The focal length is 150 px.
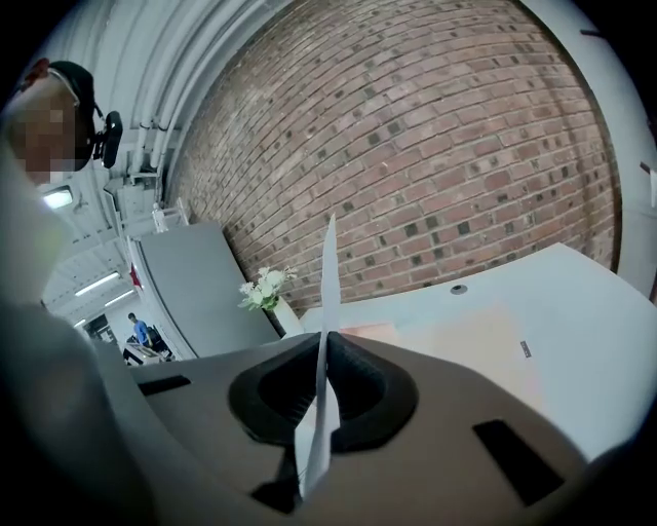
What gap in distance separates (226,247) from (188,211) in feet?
3.013

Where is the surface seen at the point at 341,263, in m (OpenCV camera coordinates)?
(0.059, 0.022, 0.697)

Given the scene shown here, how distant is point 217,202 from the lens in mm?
957

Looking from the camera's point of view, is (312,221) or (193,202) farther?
(193,202)

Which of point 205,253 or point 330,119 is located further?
point 205,253

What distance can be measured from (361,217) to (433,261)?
0.326m

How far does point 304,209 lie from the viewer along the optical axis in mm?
681

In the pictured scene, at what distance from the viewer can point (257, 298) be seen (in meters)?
0.498

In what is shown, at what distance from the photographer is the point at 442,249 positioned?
0.494m

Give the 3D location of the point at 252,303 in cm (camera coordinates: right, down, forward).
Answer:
(-27.6, 16.2, 51.6)

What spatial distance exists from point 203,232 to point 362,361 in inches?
43.72

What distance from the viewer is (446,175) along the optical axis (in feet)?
1.340

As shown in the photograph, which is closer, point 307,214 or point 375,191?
point 375,191

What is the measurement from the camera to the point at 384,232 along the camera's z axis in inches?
22.47

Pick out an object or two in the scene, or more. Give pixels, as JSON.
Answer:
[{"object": "sheet", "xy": [330, 276]}]

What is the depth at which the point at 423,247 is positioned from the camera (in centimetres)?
52.4

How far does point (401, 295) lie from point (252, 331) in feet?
2.926

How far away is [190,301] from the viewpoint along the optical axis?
25.06 inches
